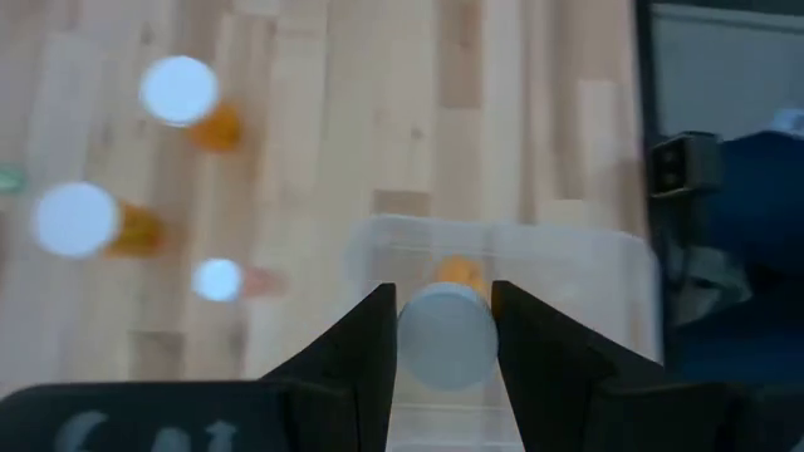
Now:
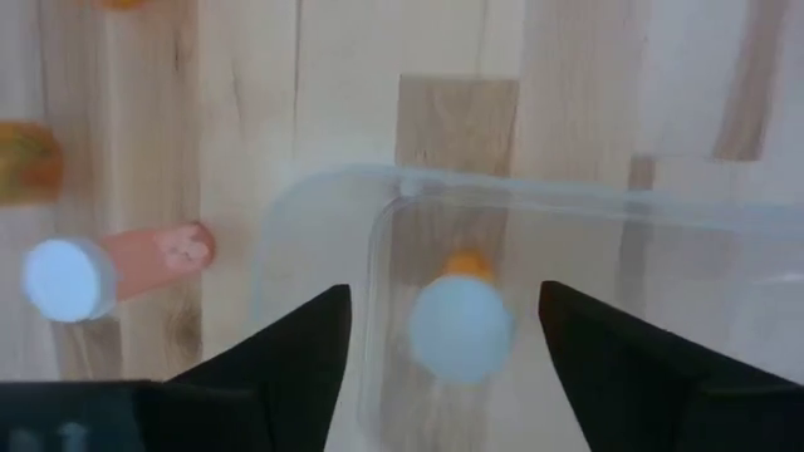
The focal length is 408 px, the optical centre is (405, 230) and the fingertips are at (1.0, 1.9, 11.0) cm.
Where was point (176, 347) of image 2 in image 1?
[229, 353]
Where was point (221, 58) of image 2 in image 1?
[277, 178]
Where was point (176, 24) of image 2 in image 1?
[252, 159]
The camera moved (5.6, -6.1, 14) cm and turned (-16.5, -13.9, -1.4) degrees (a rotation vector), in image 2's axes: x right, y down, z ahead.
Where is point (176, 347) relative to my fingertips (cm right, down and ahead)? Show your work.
Same point in image 1: (229, 353)
Lens distortion: small
Without the rotation = (229, 353) rotated by (16.5, 13.9, 1.4) degrees = (341, 225)
Disparity in x = 341 - 176 = 165 px
Pixels from centre = 341 - 405 = -64 px
Depth = (focal length · move right - pixels from centre · move ahead) / disparity = (408 · 5.6 - (-64) · 14) / 165 = (2284.8 - (-896)) / 165 = 3180.8 / 165 = 19.3 cm
Right of the camera ≈ -11.0 cm
Down from the camera ≈ 5.6 cm
From the fingertips = (right, down, depth) - fingertips = (-11.0, 5.6, 19.3) - (1.0, 1.9, 11.0) = (-12.0, 3.7, 8.3) cm
Is that point where the fingertips would close? no
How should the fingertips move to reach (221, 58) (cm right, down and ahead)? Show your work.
Same point in image 1: (277, 178)
Lens distortion: small
Without the rotation = (277, 178) rotated by (16.5, 13.9, 1.4) degrees = (377, 53)
Disparity in x = 377 - 221 = 156 px
Pixels from centre = 377 - 405 = -28 px
Depth = (focal length · move right - pixels from centre · move ahead) / disparity = (408 · 5.6 - (-28) · 14) / 156 = (2284.8 - (-392)) / 156 = 2676.8 / 156 = 17.2 cm
Right of the camera = (x - centre x) · depth / focal length = (221 - 405) · 17.2 / 408 = -7.8 cm
Down from the camera = (y - centre y) · depth / focal length = (58 - 230) · 17.2 / 408 = -7.3 cm
From the fingertips = (right, down, depth) - fingertips = (-7.8, -7.3, 17.2) - (1.0, 1.9, 11.0) = (-8.8, -9.2, 6.2) cm
Is that point where the fingertips would close? no
